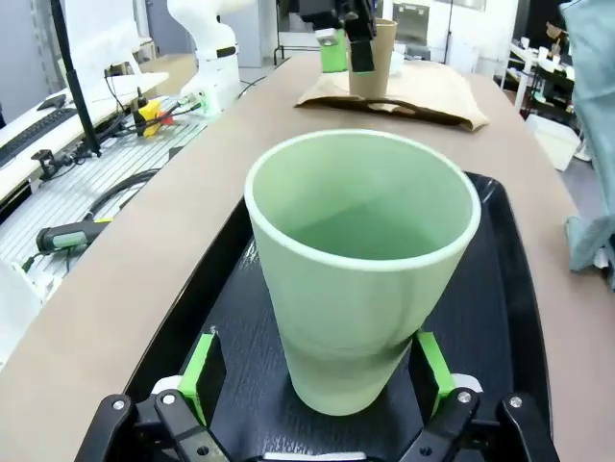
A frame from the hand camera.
does the camera sit more than 0.5 m from the surface at (210, 267) No.
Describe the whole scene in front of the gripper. A pale green cup stands between two gripper fingers with bright green pads, over a black tray on a long tan table. Farther along the table, another gripper is at a brown cup near a sheet of brown material. A white robot arm, a keyboard and cables are on the left, in what looks like a lab or workshop.
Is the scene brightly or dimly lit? Brightly lit
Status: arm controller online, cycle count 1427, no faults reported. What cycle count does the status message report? 1427 cycles
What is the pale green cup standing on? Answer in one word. Tray
